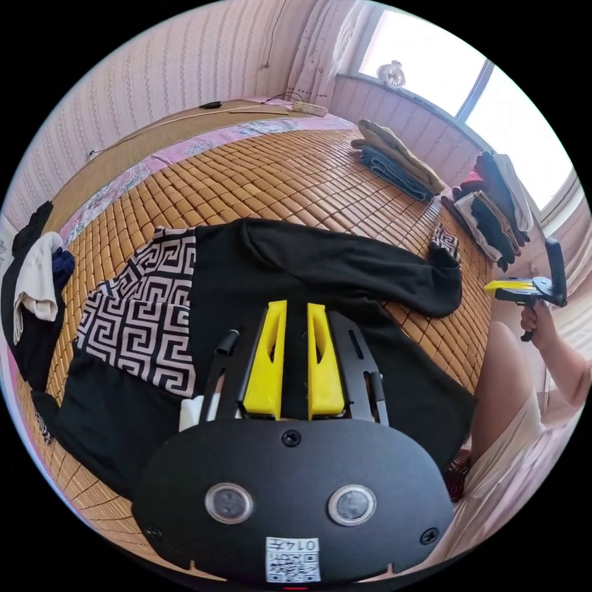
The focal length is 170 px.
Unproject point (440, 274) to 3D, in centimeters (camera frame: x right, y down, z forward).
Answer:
(25.4, -5.0, 24.9)

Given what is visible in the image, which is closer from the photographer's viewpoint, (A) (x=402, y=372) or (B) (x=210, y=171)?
(A) (x=402, y=372)

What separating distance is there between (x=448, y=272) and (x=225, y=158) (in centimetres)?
52.6

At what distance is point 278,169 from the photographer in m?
0.298

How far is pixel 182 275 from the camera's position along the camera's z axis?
185mm

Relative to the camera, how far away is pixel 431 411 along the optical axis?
6.20 inches

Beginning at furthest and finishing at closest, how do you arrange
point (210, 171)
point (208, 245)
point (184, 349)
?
point (210, 171) > point (208, 245) > point (184, 349)

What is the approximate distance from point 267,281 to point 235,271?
4.0 cm

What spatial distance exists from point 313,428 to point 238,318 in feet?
0.471

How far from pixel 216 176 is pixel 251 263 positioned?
23.1 centimetres

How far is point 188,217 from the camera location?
21.8cm

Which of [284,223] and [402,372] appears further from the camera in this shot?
[284,223]

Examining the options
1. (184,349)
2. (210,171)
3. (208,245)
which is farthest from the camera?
(210,171)

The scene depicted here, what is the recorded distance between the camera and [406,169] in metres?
0.345

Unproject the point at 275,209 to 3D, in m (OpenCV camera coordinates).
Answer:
(-0.037, -0.144, 0.247)

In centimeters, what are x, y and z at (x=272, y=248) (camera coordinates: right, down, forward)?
(-3.4, -6.7, 21.2)

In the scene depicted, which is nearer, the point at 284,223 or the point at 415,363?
the point at 415,363

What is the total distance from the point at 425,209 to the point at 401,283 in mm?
315

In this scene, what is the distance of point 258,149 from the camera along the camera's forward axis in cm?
33.2

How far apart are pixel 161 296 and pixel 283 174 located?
1.003 ft

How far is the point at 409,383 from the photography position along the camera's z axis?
0.174 meters

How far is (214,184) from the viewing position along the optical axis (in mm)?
255

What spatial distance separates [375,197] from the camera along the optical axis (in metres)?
0.315
